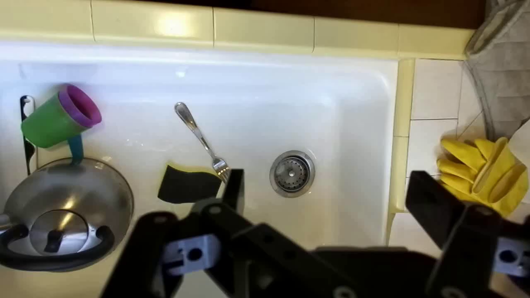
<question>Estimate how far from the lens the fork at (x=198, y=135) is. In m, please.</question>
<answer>The fork at (x=198, y=135) sits 0.629 meters from the camera.</answer>
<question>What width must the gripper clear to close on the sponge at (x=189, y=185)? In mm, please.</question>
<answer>Edge to edge, the sponge at (x=189, y=185) spans 70 millimeters.</answer>
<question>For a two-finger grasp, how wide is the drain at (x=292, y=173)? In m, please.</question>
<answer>The real-world width of the drain at (x=292, y=173) is close to 0.109 meters.</answer>
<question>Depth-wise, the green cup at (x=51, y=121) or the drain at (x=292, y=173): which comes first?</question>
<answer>Comparing the green cup at (x=51, y=121) and the drain at (x=292, y=173), the smaller distance from the camera belongs to the green cup.</answer>
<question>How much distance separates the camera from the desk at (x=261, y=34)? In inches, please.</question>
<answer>The depth of the desk at (x=261, y=34) is 17.7 inches.</answer>
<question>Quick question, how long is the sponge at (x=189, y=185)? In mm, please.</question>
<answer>The estimate for the length of the sponge at (x=189, y=185) is 116 millimeters.</answer>
